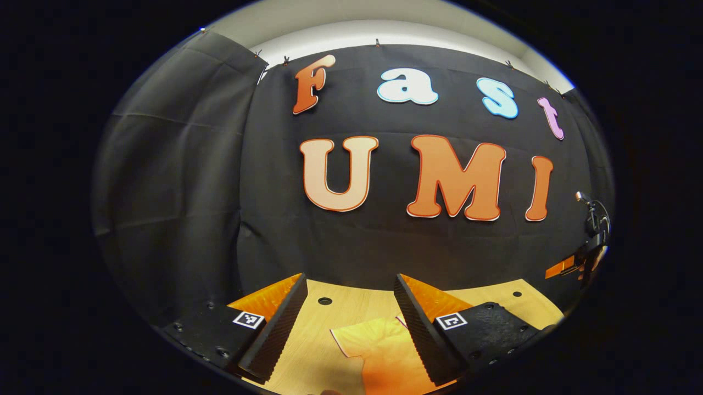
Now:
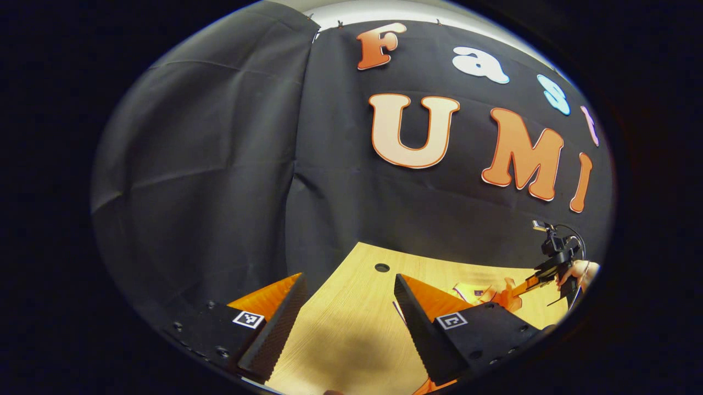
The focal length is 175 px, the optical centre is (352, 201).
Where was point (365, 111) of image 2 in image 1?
[298, 158]
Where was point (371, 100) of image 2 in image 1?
[301, 147]
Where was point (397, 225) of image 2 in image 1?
[336, 264]
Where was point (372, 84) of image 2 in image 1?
[303, 129]
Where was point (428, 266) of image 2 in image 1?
[372, 298]
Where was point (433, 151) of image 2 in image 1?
[356, 193]
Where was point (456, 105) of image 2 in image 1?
[374, 142]
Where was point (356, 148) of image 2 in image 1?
[293, 195]
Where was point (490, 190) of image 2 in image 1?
[419, 222]
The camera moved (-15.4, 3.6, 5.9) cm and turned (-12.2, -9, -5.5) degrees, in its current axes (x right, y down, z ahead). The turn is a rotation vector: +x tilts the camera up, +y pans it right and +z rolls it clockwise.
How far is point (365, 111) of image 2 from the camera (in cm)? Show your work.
Match in image 1: (298, 158)
Lens distortion: too large to triangulate
Depth ≈ 61.6 cm
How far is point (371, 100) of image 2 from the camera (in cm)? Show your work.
Match in image 1: (301, 147)
Lens distortion: too large to triangulate
Depth ≈ 57.3 cm
